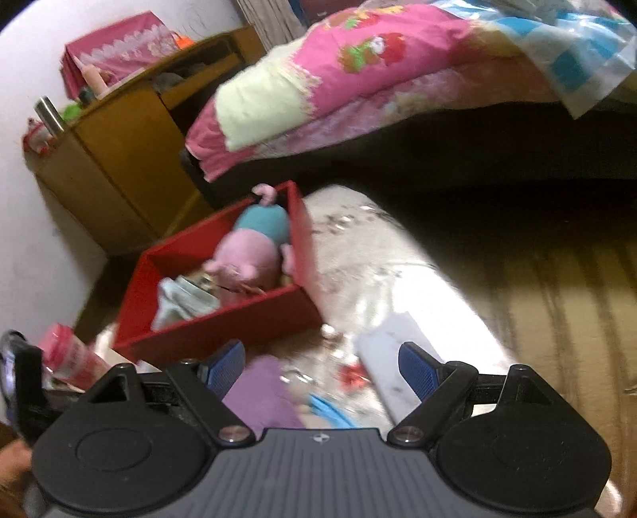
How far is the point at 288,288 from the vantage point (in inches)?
10.25

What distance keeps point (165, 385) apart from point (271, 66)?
0.516 metres

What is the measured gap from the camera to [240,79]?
17.39 inches

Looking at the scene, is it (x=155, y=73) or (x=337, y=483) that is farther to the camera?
(x=155, y=73)

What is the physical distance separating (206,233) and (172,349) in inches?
7.15

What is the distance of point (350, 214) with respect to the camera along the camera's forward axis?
39.7cm

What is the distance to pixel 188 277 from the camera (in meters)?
0.450

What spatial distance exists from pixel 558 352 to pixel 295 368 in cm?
46.9

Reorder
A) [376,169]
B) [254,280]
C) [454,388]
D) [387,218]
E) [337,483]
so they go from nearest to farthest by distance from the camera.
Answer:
[337,483] → [454,388] → [254,280] → [387,218] → [376,169]

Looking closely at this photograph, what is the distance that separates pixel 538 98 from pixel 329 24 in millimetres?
368

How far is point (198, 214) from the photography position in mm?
1007

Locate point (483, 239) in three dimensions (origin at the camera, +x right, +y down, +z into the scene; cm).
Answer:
(36.8, -8.5, 59.8)

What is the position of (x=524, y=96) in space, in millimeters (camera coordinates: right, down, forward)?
(313, -279, 312)

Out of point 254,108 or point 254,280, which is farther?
point 254,108

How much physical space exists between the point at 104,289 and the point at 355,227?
45.11 inches

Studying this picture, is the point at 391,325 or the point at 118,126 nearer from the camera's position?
the point at 391,325

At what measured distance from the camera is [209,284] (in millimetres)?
405

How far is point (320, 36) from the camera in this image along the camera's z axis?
38.4cm

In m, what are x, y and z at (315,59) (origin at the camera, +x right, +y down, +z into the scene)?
(-0.009, -0.336, 0.369)

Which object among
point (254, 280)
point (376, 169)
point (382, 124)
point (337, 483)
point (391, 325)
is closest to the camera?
point (337, 483)

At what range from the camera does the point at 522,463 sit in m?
0.039

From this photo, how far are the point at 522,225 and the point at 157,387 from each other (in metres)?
0.739

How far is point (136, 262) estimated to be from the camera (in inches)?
40.06
